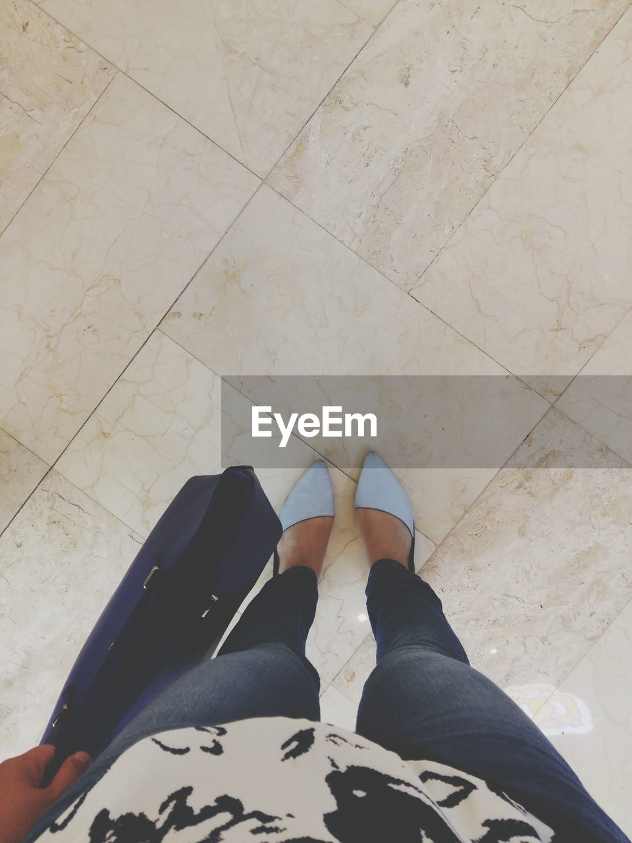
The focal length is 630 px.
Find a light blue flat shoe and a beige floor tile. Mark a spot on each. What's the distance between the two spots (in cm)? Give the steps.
Light blue flat shoe: pixel (385, 496), depth ~ 96.1 cm
Beige floor tile: pixel (333, 331), depth ~ 97.7 cm
Difference across the image ~ 26.6 cm
Depth difference = 97.7 - 96.1 = 1.6 cm
Straight-line distance = sqrt(difference across the image**2 + depth difference**2) = sqrt(26.6**2 + 1.6**2) = 26.6 cm
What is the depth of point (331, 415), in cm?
99.2
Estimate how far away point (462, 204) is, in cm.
96.5
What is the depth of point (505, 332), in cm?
97.4
